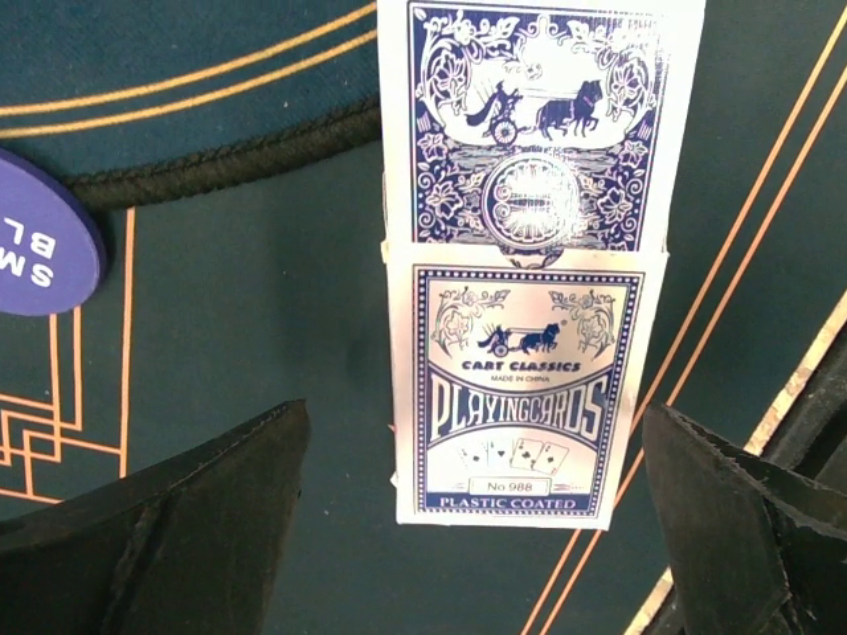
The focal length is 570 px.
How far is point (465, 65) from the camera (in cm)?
11.2
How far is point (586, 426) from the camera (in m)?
0.154
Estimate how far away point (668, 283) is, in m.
0.158
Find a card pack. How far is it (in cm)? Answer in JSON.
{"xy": [534, 91], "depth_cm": 11.6}
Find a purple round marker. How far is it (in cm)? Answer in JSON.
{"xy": [20, 245], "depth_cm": 13.7}
